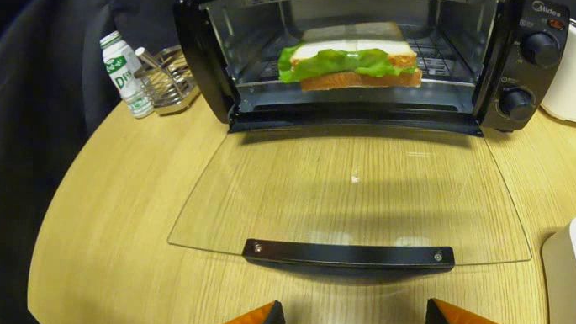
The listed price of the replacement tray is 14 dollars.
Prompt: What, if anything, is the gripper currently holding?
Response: Nothing

Prompt: What distance is the door handle located at x=349, y=254 from the camera at?
Response: Around 6.0 inches.

Prompt: Please determine how far apart pixel x=211, y=48 and the door handle located at x=349, y=254 are.
Response: About 9.0 inches apart.

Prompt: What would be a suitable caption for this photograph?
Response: A sandwich rests inside an open toaster oven on a light wooden table.

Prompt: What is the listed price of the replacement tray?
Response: 14 dollars

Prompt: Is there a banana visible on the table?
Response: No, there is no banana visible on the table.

